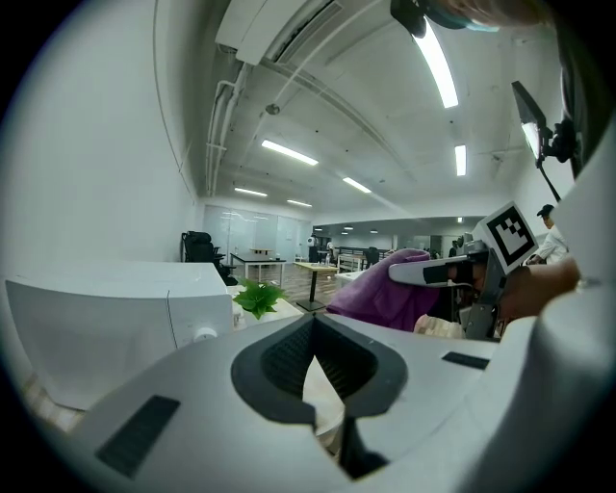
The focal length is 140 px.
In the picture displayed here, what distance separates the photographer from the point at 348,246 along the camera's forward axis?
18.720 ft

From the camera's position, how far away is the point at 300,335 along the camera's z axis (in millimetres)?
86

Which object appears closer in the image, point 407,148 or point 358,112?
point 358,112

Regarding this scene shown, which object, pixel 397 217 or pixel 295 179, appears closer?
pixel 397 217

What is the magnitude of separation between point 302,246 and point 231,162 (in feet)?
13.529

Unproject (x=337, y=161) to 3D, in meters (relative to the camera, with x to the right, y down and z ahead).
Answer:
(0.790, -2.370, 3.806)

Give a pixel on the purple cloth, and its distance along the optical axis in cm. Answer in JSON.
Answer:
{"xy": [386, 295], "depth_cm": 17.3}

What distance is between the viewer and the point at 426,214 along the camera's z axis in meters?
3.952

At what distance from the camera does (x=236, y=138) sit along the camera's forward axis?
2969mm

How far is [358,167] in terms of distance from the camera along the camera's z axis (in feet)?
12.670

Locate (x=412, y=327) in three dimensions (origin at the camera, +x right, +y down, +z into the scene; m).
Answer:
(0.142, 0.117, 0.160)

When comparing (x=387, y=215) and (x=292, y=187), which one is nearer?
(x=387, y=215)

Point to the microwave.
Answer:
(107, 318)

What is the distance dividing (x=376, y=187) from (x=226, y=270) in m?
5.078

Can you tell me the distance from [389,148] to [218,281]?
376.6 cm

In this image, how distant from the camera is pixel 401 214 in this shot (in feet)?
14.706

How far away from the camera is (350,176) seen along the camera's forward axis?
14.687 feet

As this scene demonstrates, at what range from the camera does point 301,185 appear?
5.724 metres

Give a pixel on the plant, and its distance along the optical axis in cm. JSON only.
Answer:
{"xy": [259, 297], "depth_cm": 47.3}

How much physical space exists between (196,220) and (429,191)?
8.118 m
